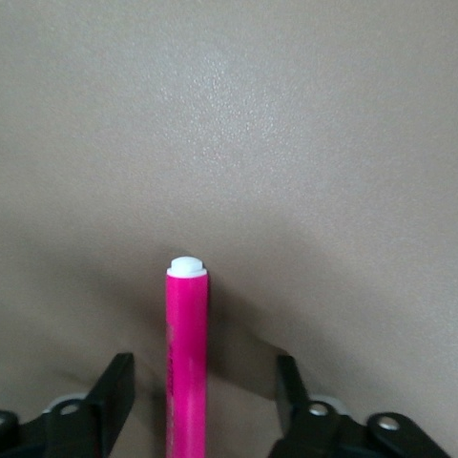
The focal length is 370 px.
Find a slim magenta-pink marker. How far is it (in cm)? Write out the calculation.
Pixel: (187, 276)
Endpoints: (168, 357), (206, 357)
Size in the image = 206 − 168 = 38 px
True size ≈ 1.4 cm
Distance = focal length × true size / size in the image = 370 × 1.4 / 38 = 13.6 cm
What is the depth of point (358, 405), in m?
0.153
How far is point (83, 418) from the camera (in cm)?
10.9
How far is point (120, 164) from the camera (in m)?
0.146
